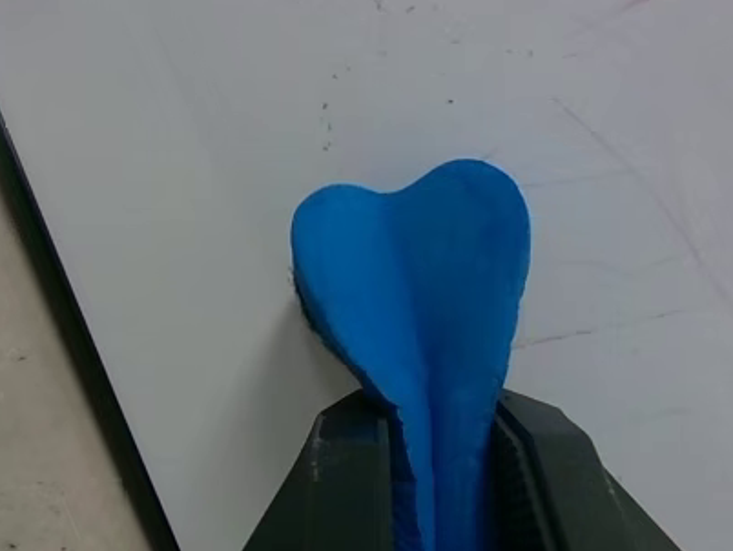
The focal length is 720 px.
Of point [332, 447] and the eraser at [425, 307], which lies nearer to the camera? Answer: point [332, 447]
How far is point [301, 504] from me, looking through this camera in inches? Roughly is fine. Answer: approx. 3 inches
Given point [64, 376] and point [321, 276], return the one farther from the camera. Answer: point [64, 376]
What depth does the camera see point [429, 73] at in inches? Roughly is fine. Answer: approx. 5 inches
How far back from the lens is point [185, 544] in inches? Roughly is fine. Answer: approx. 5 inches
